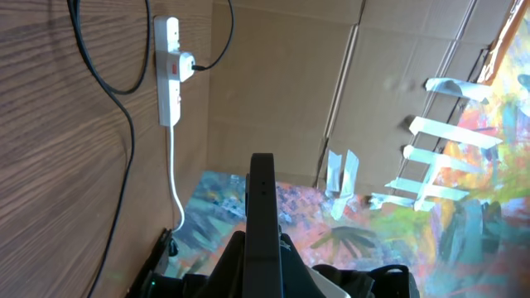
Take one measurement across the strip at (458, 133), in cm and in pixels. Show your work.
Actual span ≈ 34.4 cm
Endpoints: (410, 124), (501, 142)
Span in the image = √((501 − 410)² + (142 − 124)²) = 93 px
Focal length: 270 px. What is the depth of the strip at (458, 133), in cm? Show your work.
Distance = focal length × actual span ÷ span in the image = 270 × 34.4 ÷ 93 = 99.9 cm
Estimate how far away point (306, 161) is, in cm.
103.0
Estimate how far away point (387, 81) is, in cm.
88.4
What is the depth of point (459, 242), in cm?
116.3
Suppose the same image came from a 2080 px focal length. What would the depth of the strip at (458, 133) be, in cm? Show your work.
Distance = focal length × actual span ÷ span in the image = 2080 × 34.4 ÷ 93 = 769.4 cm
